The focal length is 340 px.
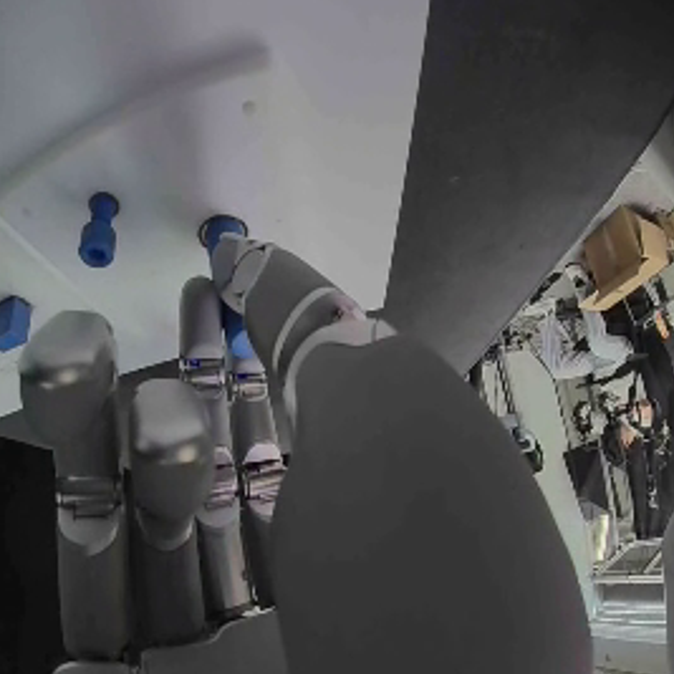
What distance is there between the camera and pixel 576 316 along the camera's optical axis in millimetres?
2120

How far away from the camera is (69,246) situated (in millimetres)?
116

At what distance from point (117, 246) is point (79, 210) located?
0.023 metres

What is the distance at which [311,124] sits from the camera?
0.117 metres

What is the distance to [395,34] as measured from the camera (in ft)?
0.313

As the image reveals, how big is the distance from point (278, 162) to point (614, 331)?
2399mm

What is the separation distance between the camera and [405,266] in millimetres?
215

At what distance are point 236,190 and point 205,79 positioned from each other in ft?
0.132

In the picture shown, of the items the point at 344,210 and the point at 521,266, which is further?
the point at 521,266

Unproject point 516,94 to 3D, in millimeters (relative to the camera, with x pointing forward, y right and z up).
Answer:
(122, 74, 84)

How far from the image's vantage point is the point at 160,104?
0.091m

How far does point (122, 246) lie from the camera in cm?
12.8

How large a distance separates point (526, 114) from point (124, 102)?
15.6 cm

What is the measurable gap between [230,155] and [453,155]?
0.320ft

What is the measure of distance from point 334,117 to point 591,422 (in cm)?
294.0

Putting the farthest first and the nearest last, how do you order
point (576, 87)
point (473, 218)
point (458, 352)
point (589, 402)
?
1. point (589, 402)
2. point (458, 352)
3. point (473, 218)
4. point (576, 87)

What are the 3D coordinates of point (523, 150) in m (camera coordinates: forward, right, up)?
(0.148, 0.091, 0.076)

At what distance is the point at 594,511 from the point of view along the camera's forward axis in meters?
2.143

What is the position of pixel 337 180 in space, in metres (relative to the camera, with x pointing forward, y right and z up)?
(0.142, 0.000, 0.054)

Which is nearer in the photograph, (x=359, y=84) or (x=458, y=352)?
(x=359, y=84)

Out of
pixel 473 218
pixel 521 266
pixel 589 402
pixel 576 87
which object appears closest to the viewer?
pixel 576 87

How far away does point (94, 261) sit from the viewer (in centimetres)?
10.2

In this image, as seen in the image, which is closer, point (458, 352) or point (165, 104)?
point (165, 104)
